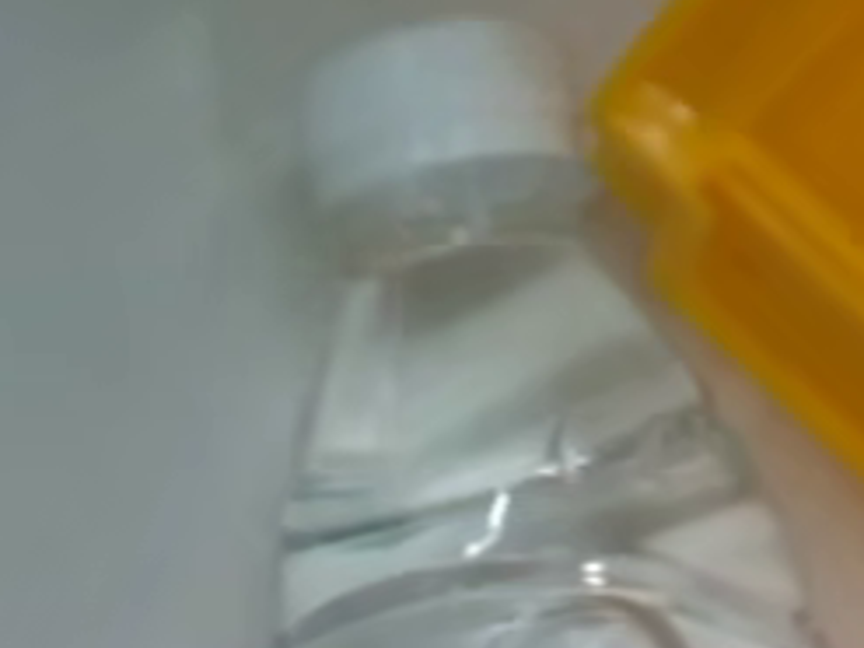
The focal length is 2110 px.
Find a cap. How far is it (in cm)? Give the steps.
Pixel: (452, 92)
Endpoints: (307, 127), (563, 87)
Apparent size = sqrt((563 - 307)^2 + (127 - 87)^2) = 259 px
True size ≈ 2.9 cm
Depth = focal length * true size / apparent size = 2110 * 2.9 / 259 = 23.6 cm
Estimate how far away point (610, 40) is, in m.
0.278
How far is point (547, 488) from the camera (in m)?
0.225
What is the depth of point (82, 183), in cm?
27.4
